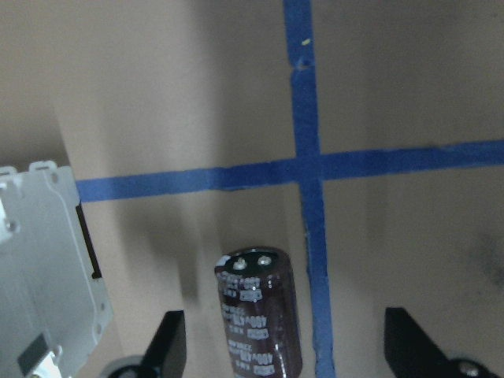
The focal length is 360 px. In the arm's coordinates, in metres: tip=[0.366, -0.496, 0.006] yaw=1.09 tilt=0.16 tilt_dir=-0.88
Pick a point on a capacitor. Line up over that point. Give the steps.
Capacitor: pixel (259, 316)
Where the gripper would land: (282, 321)
Error right in the picture: about -0.010 m
Error up in the picture: about 0.016 m
Picture right, in the arm's axes = (cos(yaw), sin(yaw)) = (cos(1.09), sin(1.09)) = (0.462, 0.887)
Picture up, in the arm's axes = (-sin(yaw), cos(yaw)) = (-0.887, 0.462)
Move = error right * picture right + error up * picture up = -0.010 * (0.462, 0.887) + 0.016 * (-0.887, 0.462) = (-0.019, -0.001) m
Target = tip + move = (0.366, -0.496) + (-0.019, -0.001) = (0.347, -0.497) m
Length of the move = sqrt((-0.019)^2 + (-0.001)^2) = 0.019 m
Lined up already (within 0.02 m)? 0.019 < 0.02, so yes
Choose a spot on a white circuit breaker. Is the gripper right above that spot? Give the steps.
White circuit breaker: pixel (43, 268)
Where the gripper would land: (282, 321)
Error right in the picture: about -0.086 m
Error up in the picture: about 0.037 m
Picture right, in the arm's axes = (cos(yaw), sin(yaw)) = (cos(1.09), sin(1.09)) = (0.462, 0.887)
Picture up, in the arm's axes = (-sin(yaw), cos(yaw)) = (-0.887, 0.462)
Move = error right * picture right + error up * picture up = -0.086 * (0.462, 0.887) + 0.037 * (-0.887, 0.462) = (-0.073, -0.059) m
Target = tip + move = (0.366, -0.496) + (-0.073, -0.059) = (0.293, -0.555) m
Length of the move = sqrt((-0.073)^2 + (-0.059)^2) = 0.094 m
Lined up (within 0.02 m)? 0.094 >= 0.02, so no
